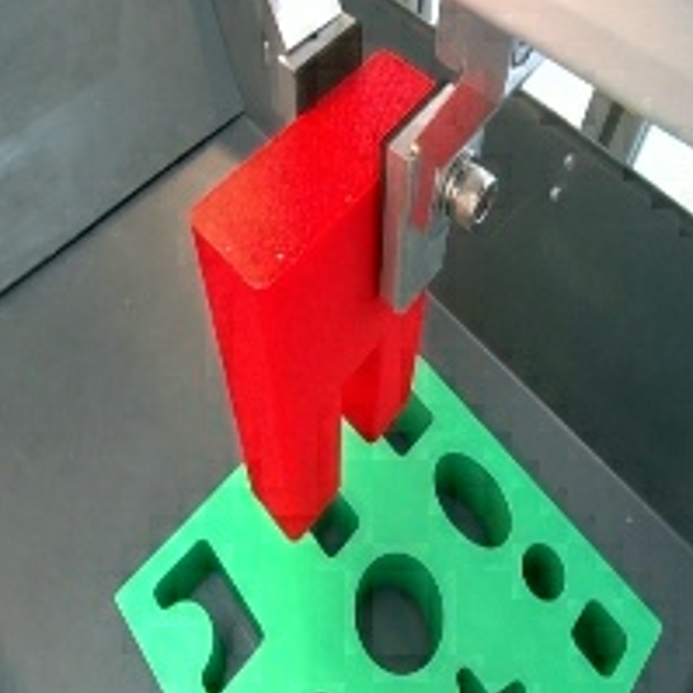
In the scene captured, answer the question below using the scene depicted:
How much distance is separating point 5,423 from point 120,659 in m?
0.175

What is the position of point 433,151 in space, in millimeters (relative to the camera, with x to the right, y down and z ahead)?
(18, -30, 112)

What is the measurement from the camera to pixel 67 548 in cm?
37.7

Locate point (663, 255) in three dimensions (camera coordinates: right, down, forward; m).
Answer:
(0.192, -0.041, 0.331)

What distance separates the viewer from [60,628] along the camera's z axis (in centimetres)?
35.4

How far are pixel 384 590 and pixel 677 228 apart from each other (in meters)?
0.247

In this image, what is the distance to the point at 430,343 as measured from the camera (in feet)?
1.532

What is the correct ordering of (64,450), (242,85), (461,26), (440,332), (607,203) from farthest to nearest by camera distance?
1. (242,85)
2. (440,332)
3. (64,450)
4. (607,203)
5. (461,26)

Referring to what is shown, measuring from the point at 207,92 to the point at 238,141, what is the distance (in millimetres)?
48

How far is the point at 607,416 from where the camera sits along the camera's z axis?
0.406 metres

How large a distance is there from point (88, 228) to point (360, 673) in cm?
38.8

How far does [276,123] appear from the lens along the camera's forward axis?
0.549 meters

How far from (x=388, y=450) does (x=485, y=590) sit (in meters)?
0.089

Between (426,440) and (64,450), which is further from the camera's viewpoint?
(64,450)

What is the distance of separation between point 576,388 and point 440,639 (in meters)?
0.186

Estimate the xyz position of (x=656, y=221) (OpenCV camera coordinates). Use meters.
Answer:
(0.185, -0.056, 0.326)

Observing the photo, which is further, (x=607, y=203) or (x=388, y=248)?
(x=607, y=203)

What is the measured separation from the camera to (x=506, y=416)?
0.438 meters

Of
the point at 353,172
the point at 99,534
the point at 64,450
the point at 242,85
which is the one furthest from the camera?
the point at 242,85

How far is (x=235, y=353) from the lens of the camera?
132 mm

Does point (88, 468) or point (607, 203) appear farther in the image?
point (88, 468)

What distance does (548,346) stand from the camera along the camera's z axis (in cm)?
42.1

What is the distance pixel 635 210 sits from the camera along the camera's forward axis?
0.333 m
